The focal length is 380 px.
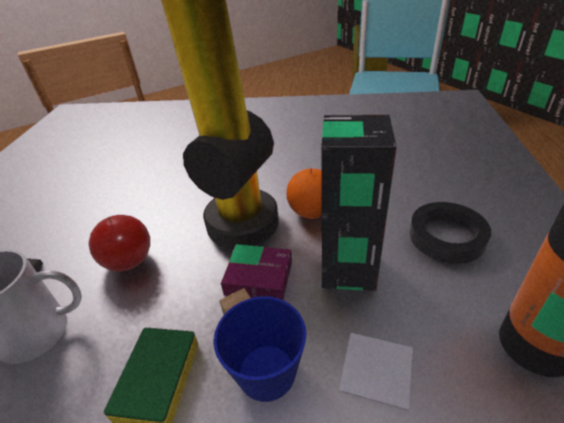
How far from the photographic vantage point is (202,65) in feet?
1.389

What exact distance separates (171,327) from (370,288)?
259 millimetres

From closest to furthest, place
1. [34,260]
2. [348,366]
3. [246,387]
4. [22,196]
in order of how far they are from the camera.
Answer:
[246,387], [348,366], [34,260], [22,196]

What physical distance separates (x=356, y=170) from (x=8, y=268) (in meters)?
0.430

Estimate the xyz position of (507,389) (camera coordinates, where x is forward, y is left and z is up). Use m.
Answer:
(0.387, -0.231, -0.182)

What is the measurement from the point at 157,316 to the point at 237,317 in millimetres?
142

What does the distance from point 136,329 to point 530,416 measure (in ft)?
1.447

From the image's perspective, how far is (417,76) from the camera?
203.7 cm

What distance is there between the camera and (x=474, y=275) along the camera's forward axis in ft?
1.650

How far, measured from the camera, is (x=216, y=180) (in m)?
0.503

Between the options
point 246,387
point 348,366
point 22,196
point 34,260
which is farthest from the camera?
point 22,196

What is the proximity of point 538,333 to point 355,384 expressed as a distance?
187 millimetres

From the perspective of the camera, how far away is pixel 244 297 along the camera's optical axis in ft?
1.504

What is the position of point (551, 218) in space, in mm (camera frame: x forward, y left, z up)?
(577, -413, -10)

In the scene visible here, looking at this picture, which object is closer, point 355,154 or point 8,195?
point 355,154

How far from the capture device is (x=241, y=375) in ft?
1.114

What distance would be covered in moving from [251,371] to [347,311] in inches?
5.46

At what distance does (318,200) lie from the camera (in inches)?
22.33

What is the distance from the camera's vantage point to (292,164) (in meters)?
0.746

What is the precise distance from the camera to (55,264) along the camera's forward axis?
1.880 ft

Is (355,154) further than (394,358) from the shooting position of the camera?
No

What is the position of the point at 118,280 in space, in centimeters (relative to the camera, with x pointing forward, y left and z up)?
(53.9, 23.4, -9.9)
